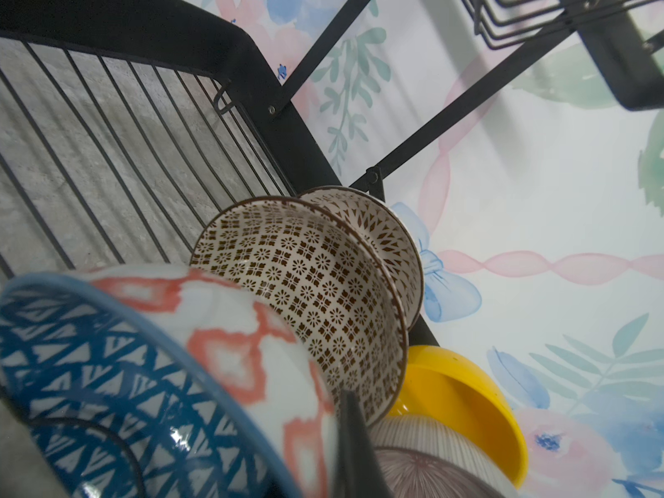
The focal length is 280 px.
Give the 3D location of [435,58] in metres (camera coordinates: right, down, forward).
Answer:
(0.087, -0.149, 0.235)

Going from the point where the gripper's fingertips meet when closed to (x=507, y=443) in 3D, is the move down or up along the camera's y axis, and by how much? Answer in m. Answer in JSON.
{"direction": "down", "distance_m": 0.069}

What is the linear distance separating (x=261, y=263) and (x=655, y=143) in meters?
0.293

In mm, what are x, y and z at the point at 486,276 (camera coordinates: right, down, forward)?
(157, 27, 289)

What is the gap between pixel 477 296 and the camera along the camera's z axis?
0.984 feet

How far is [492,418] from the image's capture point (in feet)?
0.638

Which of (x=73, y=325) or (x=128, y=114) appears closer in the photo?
(x=73, y=325)

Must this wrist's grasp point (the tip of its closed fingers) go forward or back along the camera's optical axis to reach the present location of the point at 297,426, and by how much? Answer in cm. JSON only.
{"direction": "back", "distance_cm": 3.8}

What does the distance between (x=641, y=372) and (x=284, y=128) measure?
397mm

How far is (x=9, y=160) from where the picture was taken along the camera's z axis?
0.135 metres

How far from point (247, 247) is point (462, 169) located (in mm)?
209

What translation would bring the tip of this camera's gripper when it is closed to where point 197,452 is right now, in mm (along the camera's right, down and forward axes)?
(-54, 30, 22)

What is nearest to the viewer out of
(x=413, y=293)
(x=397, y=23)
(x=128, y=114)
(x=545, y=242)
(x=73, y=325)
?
(x=73, y=325)

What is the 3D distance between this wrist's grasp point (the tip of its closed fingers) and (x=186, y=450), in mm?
69

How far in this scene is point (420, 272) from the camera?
16.9cm

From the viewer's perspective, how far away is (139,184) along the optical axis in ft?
0.592

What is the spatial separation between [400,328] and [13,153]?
0.208 m

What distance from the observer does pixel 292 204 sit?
12.5 centimetres

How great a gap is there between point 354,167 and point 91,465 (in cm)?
27.2

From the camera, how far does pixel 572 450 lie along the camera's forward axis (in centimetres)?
32.7

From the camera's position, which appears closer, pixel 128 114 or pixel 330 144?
pixel 128 114

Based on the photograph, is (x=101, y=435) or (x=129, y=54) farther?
(x=129, y=54)

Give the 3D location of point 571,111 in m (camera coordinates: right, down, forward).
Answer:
(0.184, -0.099, 0.219)

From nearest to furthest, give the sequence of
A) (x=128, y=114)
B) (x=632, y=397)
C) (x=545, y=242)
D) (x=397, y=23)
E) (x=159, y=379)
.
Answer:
(x=159, y=379), (x=128, y=114), (x=397, y=23), (x=545, y=242), (x=632, y=397)

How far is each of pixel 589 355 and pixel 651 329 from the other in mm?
50

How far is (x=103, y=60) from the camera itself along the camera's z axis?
19.7 cm

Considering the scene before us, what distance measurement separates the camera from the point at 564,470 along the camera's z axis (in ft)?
1.117
